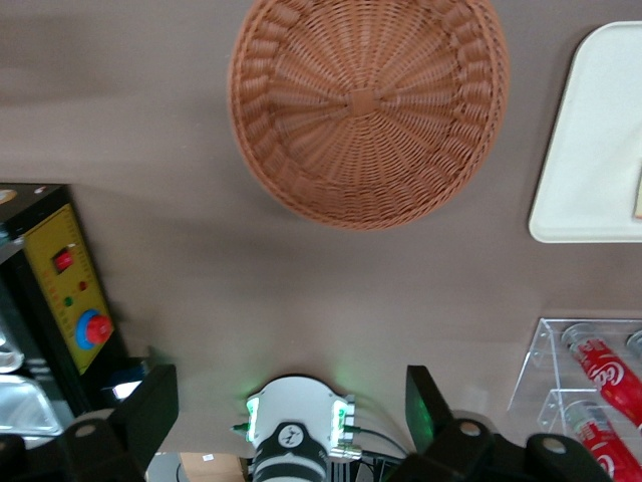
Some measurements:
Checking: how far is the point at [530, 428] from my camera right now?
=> I'd say 76.1 centimetres.
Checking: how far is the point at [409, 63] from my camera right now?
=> I'd say 42.6 centimetres.
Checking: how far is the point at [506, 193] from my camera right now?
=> I'd say 51.4 centimetres.
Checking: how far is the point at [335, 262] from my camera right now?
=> I'd say 57.9 centimetres.
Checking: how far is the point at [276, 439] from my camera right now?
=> I'd say 60.2 centimetres.
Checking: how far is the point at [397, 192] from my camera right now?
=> I'd say 49.4 centimetres.
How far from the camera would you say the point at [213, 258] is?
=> Approximately 58.3 centimetres.
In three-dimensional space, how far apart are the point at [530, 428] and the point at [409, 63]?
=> approx 72.2 centimetres
